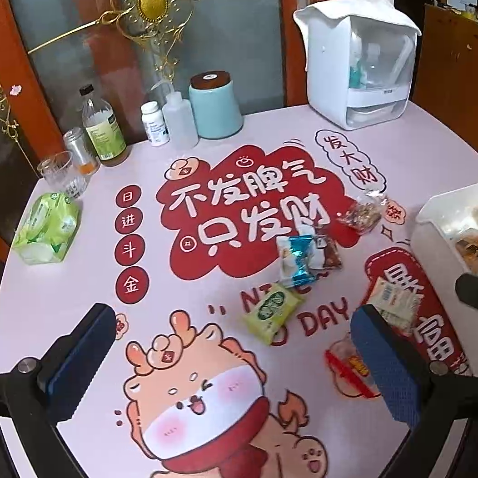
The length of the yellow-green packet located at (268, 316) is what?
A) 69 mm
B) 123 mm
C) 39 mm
A
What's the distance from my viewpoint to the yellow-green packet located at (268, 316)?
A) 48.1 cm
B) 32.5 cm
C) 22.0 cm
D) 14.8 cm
B
